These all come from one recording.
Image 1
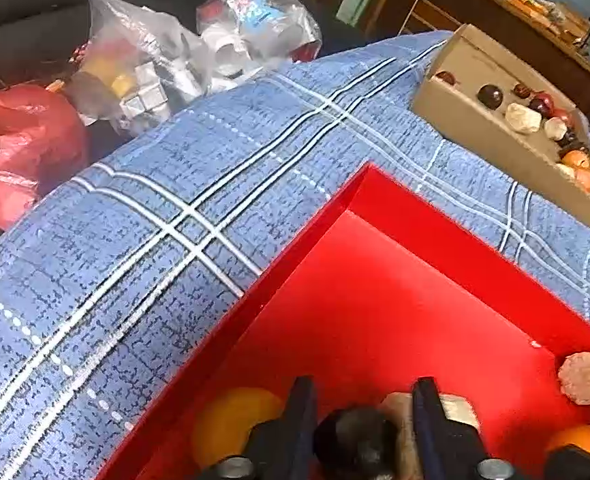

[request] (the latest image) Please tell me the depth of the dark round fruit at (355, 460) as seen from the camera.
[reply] 9.9 centimetres
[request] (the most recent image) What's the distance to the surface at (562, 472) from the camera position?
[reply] 10.5 centimetres
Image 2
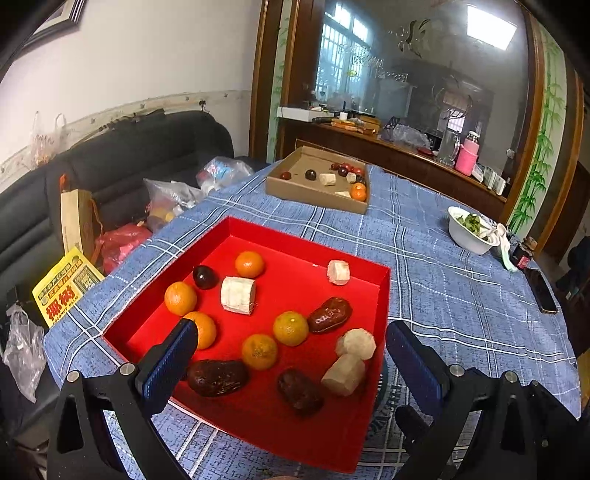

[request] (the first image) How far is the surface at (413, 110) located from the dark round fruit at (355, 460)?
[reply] 28.3 centimetres
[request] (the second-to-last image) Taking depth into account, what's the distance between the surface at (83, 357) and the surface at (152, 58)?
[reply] 61.6 centimetres
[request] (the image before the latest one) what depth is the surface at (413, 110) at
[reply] 31.7 centimetres
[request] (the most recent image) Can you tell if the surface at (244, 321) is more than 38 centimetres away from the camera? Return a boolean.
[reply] False
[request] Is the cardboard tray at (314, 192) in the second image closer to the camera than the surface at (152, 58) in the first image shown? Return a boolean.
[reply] True
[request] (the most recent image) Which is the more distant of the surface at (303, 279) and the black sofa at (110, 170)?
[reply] The black sofa at (110, 170)
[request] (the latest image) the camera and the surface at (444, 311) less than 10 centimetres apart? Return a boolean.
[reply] False
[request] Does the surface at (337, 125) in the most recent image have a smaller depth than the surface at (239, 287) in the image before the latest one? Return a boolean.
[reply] False
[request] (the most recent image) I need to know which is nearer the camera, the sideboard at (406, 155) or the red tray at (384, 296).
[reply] The red tray
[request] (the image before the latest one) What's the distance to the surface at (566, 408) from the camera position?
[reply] 17.8 centimetres
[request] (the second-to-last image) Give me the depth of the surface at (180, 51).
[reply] 63.8 centimetres
